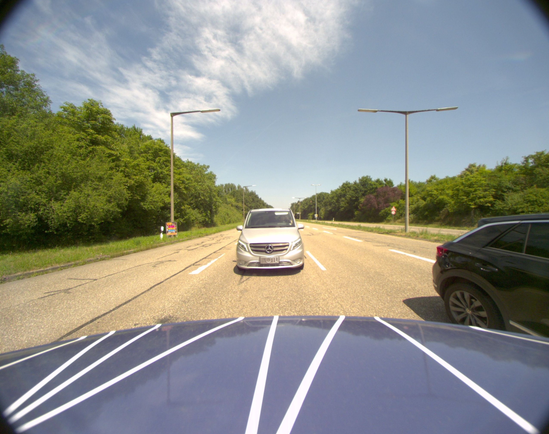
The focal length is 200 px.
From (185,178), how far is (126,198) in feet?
32.9

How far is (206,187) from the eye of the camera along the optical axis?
3026 cm

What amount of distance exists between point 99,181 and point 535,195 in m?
37.4

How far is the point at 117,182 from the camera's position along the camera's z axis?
11.6m

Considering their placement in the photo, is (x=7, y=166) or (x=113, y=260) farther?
(x=7, y=166)

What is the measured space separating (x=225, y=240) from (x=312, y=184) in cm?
3381

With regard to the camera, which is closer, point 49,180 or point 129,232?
point 49,180

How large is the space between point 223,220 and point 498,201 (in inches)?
1709

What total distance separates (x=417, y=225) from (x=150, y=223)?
32753mm

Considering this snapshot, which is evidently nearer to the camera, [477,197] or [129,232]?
[129,232]

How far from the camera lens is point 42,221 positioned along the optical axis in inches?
384

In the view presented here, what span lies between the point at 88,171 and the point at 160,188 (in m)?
7.00

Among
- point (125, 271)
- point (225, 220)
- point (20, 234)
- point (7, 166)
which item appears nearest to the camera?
point (125, 271)

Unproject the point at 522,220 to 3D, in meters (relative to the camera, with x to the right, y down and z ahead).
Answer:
(24.75, 0.34, 19.22)

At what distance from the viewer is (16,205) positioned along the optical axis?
823 cm

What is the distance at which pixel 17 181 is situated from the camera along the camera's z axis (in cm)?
879

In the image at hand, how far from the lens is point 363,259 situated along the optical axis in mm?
7349

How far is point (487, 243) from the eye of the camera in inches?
89.3

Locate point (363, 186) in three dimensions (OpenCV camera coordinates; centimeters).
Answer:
(2557, -866, 5577)

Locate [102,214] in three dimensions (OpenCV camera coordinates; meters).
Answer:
(-9.21, -0.12, 10.58)

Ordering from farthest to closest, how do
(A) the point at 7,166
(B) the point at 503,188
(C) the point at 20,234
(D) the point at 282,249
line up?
(B) the point at 503,188, (C) the point at 20,234, (A) the point at 7,166, (D) the point at 282,249

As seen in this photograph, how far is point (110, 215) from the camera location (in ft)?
38.4

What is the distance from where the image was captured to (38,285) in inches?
206
